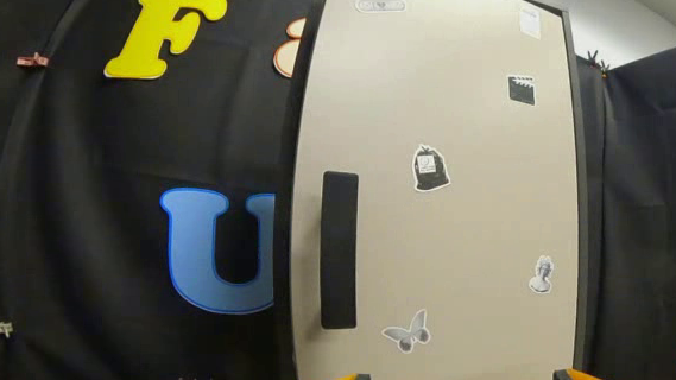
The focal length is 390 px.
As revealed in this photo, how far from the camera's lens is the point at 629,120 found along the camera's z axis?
1093 millimetres

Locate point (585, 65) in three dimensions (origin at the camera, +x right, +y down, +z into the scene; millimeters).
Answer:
(951, -593, 1213)

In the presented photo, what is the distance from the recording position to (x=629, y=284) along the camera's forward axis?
97.8 centimetres

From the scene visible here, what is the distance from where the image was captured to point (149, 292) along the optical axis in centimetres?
79.0

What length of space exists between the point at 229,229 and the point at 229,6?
0.70m

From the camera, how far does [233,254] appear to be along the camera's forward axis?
2.744ft

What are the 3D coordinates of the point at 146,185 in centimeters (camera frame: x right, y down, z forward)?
(-46.3, -1.3, 82.6)

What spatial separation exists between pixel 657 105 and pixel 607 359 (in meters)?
1.10

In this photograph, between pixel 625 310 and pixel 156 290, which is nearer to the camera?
pixel 156 290

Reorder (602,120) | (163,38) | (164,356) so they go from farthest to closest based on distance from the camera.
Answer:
(602,120) > (163,38) > (164,356)

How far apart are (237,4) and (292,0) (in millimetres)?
168

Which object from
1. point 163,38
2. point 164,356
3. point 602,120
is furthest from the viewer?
point 602,120

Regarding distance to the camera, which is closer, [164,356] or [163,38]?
[164,356]

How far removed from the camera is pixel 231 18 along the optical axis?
0.95 meters

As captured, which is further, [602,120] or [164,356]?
[602,120]

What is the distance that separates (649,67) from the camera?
3.319ft

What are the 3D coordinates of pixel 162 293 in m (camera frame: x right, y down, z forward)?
(-0.429, 0.259, 0.796)

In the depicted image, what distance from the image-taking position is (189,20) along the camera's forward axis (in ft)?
3.04

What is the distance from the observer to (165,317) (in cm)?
78.7

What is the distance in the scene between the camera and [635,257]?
3.216 ft

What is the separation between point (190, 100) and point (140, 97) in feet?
0.47

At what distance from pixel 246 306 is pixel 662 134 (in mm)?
1423

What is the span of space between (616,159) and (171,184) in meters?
1.45
